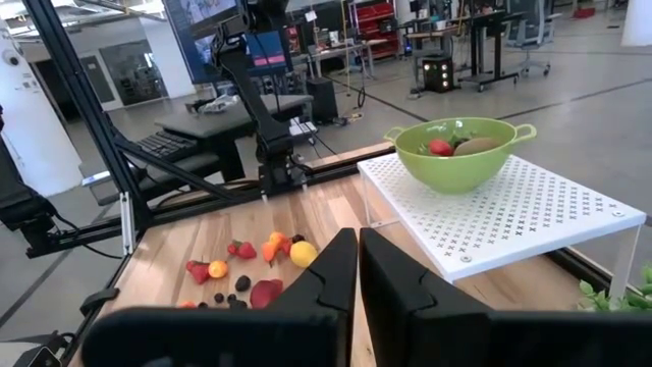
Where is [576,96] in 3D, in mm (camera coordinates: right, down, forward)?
(2541, -908, 3362)

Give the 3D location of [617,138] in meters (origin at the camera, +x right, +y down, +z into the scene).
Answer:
(2.172, -0.352, 2.461)

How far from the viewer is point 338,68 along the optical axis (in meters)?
5.914

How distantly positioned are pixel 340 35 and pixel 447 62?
5.525ft

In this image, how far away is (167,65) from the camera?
4.513 m

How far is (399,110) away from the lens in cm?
415.2

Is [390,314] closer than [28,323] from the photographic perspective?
Yes

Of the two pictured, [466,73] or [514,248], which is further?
[466,73]

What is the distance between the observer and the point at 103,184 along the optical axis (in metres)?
0.989

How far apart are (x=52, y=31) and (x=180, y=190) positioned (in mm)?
490

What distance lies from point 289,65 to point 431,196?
721 millimetres

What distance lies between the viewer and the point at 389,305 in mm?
72

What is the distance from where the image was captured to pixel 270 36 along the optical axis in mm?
970

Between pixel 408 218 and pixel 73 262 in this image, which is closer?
pixel 408 218

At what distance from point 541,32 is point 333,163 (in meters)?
4.362

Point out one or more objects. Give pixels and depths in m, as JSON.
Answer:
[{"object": "red fruit", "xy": [440, 148], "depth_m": 0.437}]

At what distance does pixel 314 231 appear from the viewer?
0.678 metres

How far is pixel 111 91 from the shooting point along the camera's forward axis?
15.042 feet
